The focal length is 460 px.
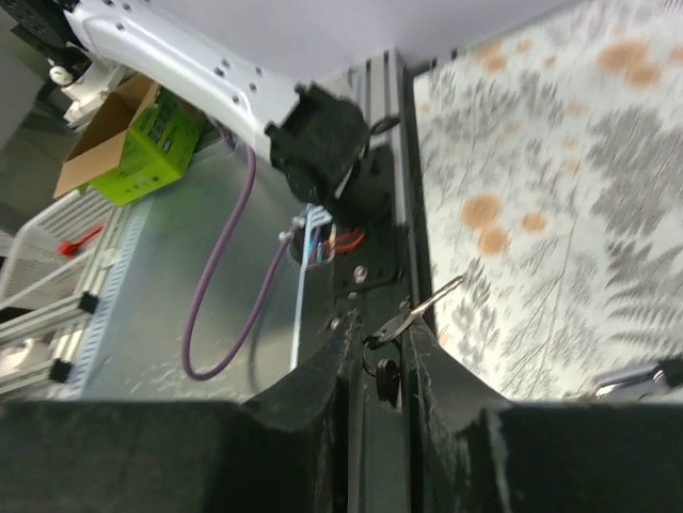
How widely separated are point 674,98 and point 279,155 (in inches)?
14.03

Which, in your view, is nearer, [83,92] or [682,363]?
[682,363]

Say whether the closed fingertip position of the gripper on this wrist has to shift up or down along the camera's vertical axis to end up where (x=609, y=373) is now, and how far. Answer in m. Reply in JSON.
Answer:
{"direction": "down", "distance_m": 0.058}

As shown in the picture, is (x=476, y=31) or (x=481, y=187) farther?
(x=476, y=31)

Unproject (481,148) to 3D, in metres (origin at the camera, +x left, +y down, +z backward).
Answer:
(-0.149, -0.115, -0.477)

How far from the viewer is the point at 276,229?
58.9 centimetres

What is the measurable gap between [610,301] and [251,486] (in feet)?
1.156

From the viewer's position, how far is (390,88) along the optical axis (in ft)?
2.070

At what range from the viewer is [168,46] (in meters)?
0.397

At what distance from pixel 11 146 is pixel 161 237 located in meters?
2.346

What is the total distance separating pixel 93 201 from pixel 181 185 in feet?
1.547

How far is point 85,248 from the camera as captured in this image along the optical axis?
1.160 m

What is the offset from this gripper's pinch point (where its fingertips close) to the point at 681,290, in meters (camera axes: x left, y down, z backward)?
(-0.226, 0.004, -0.153)

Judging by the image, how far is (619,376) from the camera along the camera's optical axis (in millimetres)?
282

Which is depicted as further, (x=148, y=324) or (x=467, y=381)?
(x=148, y=324)

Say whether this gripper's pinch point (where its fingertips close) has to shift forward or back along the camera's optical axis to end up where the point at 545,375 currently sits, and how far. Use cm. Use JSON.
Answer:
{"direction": "forward", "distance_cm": 17.3}

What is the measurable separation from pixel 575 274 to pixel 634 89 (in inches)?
8.12

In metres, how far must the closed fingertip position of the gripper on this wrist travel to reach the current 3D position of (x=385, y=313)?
0.281

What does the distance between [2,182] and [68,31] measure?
8.095ft

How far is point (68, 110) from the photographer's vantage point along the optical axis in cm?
124.9

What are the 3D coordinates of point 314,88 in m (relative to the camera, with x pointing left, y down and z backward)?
(0.023, -0.148, -0.410)

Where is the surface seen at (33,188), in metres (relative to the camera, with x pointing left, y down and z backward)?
(1.619, -0.358, -2.590)

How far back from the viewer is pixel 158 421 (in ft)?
0.115

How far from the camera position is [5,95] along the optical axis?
2164 mm

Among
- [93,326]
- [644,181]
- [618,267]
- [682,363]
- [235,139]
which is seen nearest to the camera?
[682,363]

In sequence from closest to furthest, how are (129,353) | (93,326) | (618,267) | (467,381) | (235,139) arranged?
1. (467,381)
2. (618,267)
3. (129,353)
4. (93,326)
5. (235,139)

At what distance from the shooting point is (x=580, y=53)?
47.4 centimetres
